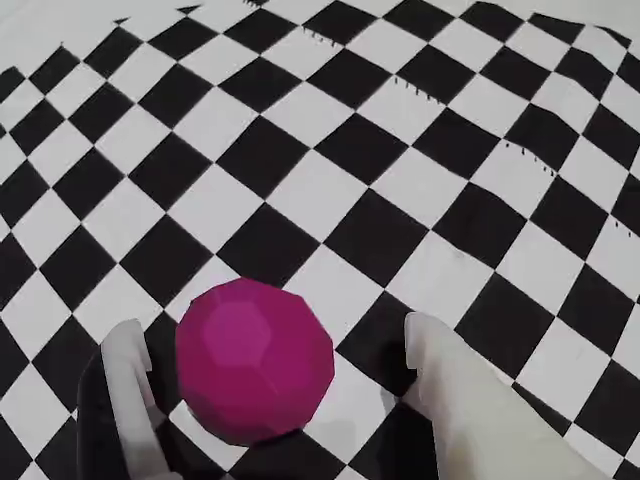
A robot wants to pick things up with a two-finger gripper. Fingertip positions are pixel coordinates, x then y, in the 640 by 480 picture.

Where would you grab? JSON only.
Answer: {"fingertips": [[162, 436], [362, 308]]}

